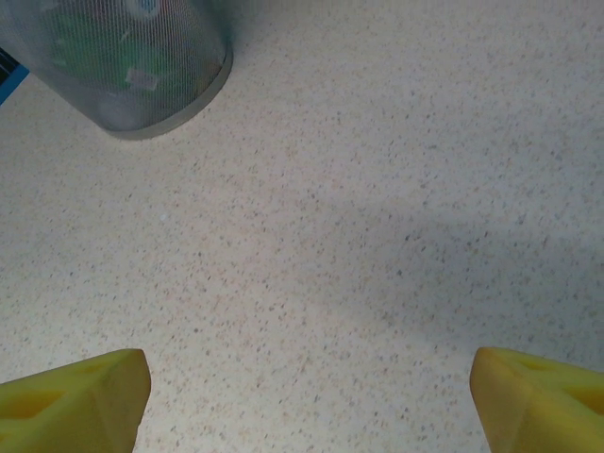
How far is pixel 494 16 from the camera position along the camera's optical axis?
399 millimetres

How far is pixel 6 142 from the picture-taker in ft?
1.84

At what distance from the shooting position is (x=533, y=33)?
1.225 feet

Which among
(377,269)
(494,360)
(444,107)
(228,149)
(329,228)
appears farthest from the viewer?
(228,149)

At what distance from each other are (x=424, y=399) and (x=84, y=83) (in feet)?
1.39

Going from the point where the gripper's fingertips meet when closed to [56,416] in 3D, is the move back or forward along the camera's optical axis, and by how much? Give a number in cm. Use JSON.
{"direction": "back", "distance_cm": 3.2}

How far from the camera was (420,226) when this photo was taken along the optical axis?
31.0cm

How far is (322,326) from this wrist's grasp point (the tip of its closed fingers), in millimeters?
206

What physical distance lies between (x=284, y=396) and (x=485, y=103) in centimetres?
31.8

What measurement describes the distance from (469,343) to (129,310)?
29.8 cm

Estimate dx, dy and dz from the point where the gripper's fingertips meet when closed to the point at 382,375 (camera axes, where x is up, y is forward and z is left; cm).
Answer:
(-7.0, 17.2, -5.6)

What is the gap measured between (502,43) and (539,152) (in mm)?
144

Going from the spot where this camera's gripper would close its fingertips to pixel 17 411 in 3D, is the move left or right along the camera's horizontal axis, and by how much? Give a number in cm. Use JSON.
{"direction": "left", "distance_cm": 5.6}

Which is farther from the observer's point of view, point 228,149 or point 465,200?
point 228,149

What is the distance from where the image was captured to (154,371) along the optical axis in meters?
0.32

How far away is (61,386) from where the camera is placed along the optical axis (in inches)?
2.75

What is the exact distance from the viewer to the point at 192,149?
1.420ft

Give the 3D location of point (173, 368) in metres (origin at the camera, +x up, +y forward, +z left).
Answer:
(-0.117, 0.311, 0.110)

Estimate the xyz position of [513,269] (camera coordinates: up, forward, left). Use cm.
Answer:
(-2.9, 27.4, -15.7)

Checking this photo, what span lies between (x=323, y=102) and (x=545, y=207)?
0.796 ft

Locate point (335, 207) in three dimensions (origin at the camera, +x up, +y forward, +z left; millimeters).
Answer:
(21, 342, -30)

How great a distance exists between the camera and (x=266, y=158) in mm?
394

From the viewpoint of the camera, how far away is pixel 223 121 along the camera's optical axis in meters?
0.44

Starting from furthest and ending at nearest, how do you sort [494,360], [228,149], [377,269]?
[228,149] → [377,269] → [494,360]

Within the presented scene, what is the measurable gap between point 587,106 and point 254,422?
1.255ft

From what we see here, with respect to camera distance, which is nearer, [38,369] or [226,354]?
[226,354]

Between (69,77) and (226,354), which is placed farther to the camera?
(69,77)
